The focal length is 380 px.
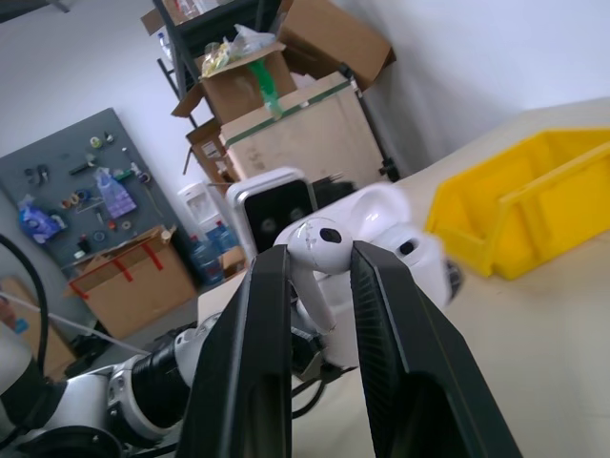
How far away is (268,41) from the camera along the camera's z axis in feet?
3.57

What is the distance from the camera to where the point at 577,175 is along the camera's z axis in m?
0.33

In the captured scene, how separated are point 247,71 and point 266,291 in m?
1.16

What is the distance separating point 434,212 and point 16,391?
0.41 m

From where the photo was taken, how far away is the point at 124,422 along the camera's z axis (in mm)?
263

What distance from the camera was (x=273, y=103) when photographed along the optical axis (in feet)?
3.60

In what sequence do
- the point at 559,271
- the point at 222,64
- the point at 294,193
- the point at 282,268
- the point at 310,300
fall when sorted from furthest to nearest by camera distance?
the point at 222,64
the point at 559,271
the point at 294,193
the point at 310,300
the point at 282,268

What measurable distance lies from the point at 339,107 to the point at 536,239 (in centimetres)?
91.0

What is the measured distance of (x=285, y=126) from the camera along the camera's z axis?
1.12 m

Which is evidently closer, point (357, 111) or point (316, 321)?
point (316, 321)

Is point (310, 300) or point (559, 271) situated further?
point (559, 271)

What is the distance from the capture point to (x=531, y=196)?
0.32 metres

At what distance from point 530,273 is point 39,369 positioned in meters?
0.42

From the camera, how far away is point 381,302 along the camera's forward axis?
70 mm

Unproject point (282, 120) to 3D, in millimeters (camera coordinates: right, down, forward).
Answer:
(-51, -318, 1114)

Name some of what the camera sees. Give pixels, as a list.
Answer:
- tool pegboard (71, 196)

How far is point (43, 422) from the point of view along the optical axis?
252 millimetres

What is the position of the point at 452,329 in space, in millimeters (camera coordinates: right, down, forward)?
(27, 18, 65)
